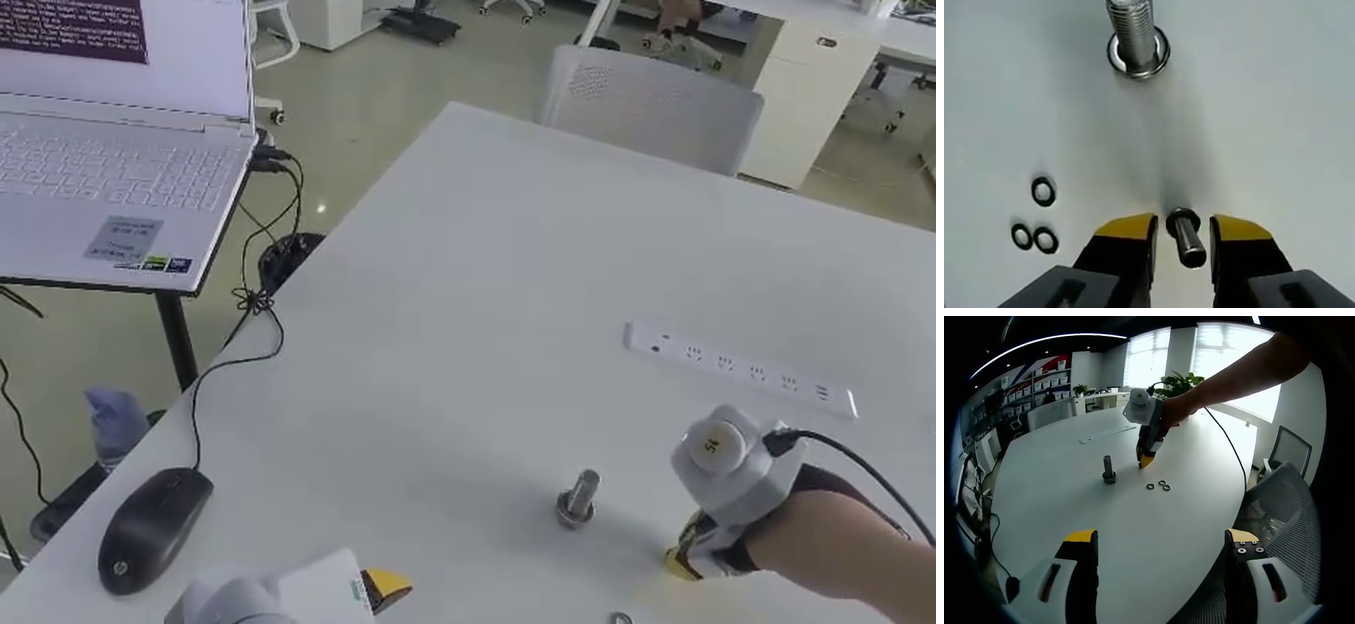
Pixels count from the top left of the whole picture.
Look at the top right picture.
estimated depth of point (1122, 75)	146 mm
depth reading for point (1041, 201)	145 mm
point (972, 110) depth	154 mm
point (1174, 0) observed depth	148 mm
